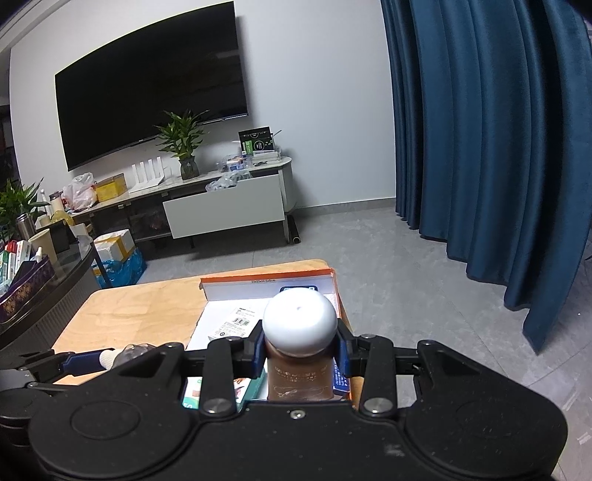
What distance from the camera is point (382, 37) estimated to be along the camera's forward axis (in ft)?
4.10

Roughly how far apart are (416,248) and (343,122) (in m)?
0.89

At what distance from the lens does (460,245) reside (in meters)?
1.15

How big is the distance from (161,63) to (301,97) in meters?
0.93

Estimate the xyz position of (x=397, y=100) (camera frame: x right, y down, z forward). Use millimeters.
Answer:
(577, -932, 1341)

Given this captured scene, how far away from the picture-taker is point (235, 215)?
52.78 inches

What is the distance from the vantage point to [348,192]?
1.80m

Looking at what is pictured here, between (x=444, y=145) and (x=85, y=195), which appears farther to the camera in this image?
(x=85, y=195)

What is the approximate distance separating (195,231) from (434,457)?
4.733 ft

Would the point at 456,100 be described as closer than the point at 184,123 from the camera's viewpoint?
Yes

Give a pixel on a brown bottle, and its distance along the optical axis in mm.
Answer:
(300,374), 107 mm

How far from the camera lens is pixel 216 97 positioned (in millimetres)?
1391

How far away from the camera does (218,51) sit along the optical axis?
1.25 m

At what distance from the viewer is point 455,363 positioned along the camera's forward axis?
75 mm

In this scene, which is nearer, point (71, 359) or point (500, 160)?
point (71, 359)

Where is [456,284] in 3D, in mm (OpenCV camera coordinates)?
(673, 104, 1039)

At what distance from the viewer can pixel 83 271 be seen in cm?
59.9

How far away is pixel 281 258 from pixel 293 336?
1324 mm
